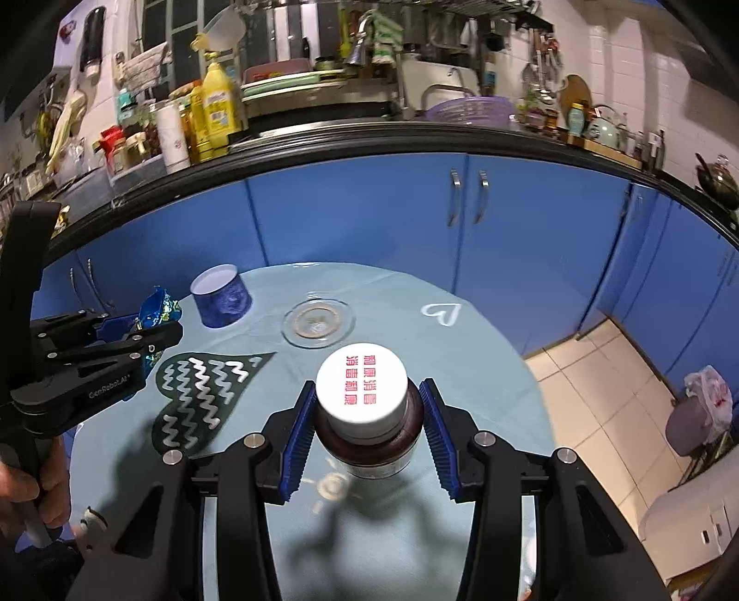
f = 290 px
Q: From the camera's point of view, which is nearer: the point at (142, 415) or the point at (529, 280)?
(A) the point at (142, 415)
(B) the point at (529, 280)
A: A
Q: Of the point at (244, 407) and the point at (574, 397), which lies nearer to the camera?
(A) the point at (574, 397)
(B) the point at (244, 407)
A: B
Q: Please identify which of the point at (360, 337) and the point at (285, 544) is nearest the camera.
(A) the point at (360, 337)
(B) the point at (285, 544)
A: B
